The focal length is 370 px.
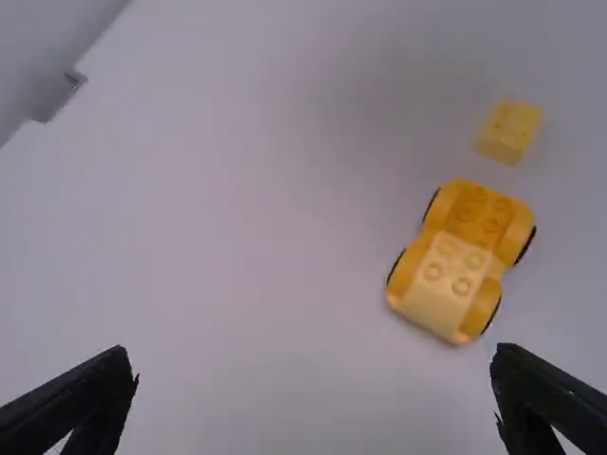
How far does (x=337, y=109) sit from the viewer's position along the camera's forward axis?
0.304m

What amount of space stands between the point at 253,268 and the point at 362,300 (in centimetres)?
7.9

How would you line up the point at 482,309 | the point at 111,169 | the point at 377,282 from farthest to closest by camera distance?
the point at 111,169 → the point at 377,282 → the point at 482,309

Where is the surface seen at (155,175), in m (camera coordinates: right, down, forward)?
(-0.133, -0.047, 0.313)

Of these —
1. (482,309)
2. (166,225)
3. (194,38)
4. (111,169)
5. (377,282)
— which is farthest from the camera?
(194,38)

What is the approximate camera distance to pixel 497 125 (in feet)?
0.823

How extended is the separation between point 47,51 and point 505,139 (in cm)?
45.3

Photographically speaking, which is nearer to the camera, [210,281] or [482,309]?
[482,309]

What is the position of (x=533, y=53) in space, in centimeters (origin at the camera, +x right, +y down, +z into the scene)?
(17.6, -14.1, 29.1)

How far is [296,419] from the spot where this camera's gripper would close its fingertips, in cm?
14.6

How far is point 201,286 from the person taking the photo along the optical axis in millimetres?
264

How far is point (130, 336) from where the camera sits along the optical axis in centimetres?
25.8

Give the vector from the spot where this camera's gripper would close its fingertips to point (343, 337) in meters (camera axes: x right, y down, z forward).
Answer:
(0.020, 0.032, 0.137)

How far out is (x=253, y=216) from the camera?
278 mm

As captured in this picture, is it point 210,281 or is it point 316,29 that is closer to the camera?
point 210,281

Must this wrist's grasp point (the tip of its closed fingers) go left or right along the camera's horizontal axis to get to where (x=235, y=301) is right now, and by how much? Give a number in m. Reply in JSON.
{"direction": "left", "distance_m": 0.053}

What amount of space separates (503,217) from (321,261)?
116 mm

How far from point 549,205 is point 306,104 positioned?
0.197m

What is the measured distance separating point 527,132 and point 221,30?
0.302 m

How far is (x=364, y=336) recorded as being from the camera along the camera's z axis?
9.03 inches

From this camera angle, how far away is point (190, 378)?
239 millimetres

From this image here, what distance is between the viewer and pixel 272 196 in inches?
11.11

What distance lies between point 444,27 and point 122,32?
33.8 cm

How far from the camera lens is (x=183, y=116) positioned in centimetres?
33.4

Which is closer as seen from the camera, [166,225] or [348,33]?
[166,225]

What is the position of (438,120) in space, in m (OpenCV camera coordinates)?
(0.097, -0.084, 0.282)

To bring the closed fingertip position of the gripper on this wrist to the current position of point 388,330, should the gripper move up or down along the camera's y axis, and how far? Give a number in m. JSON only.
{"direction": "down", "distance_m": 0.027}
